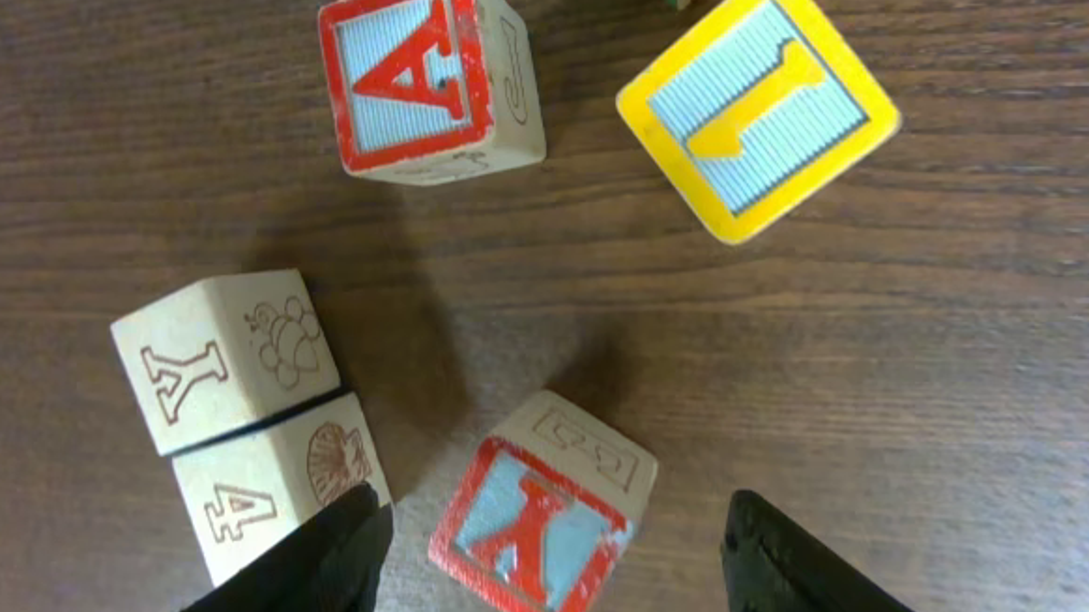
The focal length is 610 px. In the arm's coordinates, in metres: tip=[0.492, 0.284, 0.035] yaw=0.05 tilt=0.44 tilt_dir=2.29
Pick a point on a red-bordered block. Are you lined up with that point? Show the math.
Red-bordered block: pixel (528, 541)
Where the gripper would land: (564, 497)
Offset right in the image ≈ -0.006 m
Offset up in the image ≈ -0.009 m
Image right, in the arm's axes = (cos(yaw), sin(yaw)) = (cos(0.05), sin(0.05)) = (0.999, 0.050)
Image up, in the arm's axes = (-sin(yaw), cos(yaw)) = (-0.050, 0.999)
Move = offset right × image right + offset up × image up = -0.006 × (0.999, 0.050) + (-0.009) × (-0.050, 0.999) = (-0.006, -0.009) m
Goal = tip + move = (0.492, 0.284) + (-0.006, -0.009) = (0.486, 0.275) m
Length of the move = √((-0.006)² + (-0.009)²) = 0.011 m
Lined up (within 0.02 m)? 0.011 < 0.02, so yes
